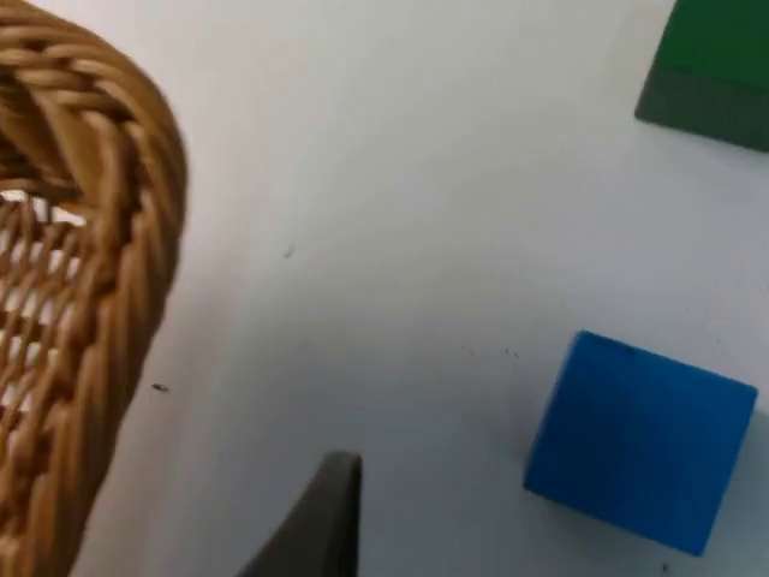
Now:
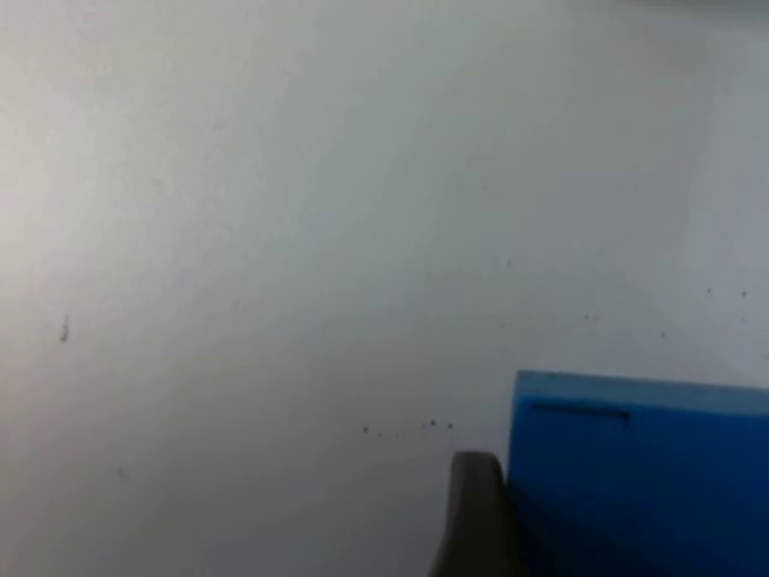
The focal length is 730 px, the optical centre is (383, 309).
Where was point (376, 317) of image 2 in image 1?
[487, 290]
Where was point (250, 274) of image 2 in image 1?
[413, 246]
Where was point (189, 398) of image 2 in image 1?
[356, 314]
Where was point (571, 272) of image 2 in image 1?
[615, 288]
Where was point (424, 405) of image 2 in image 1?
[506, 349]
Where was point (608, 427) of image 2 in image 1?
[626, 356]
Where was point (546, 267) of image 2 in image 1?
[600, 282]
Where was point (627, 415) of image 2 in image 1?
[637, 352]
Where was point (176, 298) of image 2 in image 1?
[361, 251]
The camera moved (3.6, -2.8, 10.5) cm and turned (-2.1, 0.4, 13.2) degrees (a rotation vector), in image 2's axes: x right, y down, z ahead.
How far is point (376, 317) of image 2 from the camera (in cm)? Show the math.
Same point in image 1: (487, 290)
Lens distortion: small
With the camera's turn undone = (487, 290) rotated by (2.1, -0.4, -13.2) degrees = (472, 241)
Parallax in x = 472 - 376 = 96 px
Pixels from centre = 472 - 383 = 89 px
Depth = (focal length × move right - pixels from centre × move ahead) / parallax = (730 × 3.6 - 89 × 10.5) / 96 = (2628 - 934.5) / 96 = 1693.5 / 96 = 17.6 cm
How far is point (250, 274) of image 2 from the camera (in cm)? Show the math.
Same point in image 1: (413, 246)
Lens distortion: small
With the camera's turn undone = (413, 246) rotated by (2.1, -0.4, -13.2) degrees = (390, 215)
Parallax in x = 390 - 250 = 140 px
Pixels from centre = 390 - 383 = 7 px
Depth = (focal length × move right - pixels from centre × move ahead) / parallax = (730 × 3.6 - 7 × 10.5) / 140 = (2628 - 73.5) / 140 = 2554.5 / 140 = 18.2 cm
